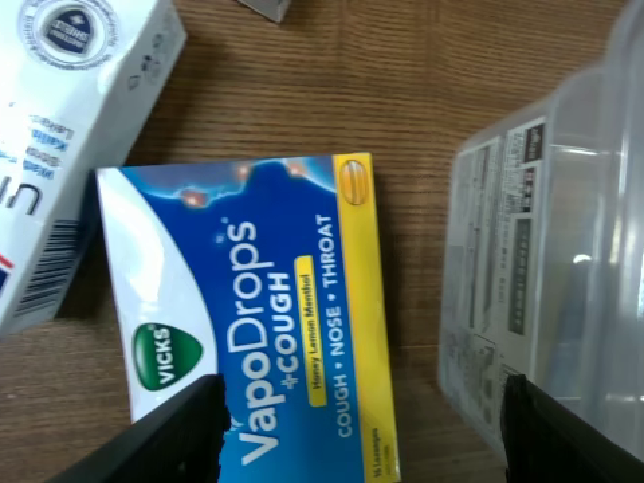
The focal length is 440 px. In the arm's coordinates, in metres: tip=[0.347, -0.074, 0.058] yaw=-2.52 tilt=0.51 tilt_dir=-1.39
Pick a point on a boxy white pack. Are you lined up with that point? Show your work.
Boxy white pack: pixel (54, 66)
Spot straight below the gripper: (331, 349)
Offset right in the image: about -0.075 m
Offset up in the image: about 0.078 m
Image right, in the arm's axes = (cos(yaw), sin(yaw)) = (cos(-2.52), sin(-2.52)) = (-0.813, -0.582)
Image up, in the arm's axes = (-sin(yaw), cos(yaw)) = (0.582, -0.813)
Move = offset right * image right + offset up * image up = -0.075 * (-0.813, -0.582) + 0.078 * (0.582, -0.813) = (0.106, -0.020) m
New position = tip + move = (0.347, -0.074) + (0.106, -0.020) = (0.453, -0.094) m
Distance to move = sqrt(0.106^2 + (-0.020)^2) = 0.108 m
Lined up (within 0.02 m)? 0.108 >= 0.02, so no
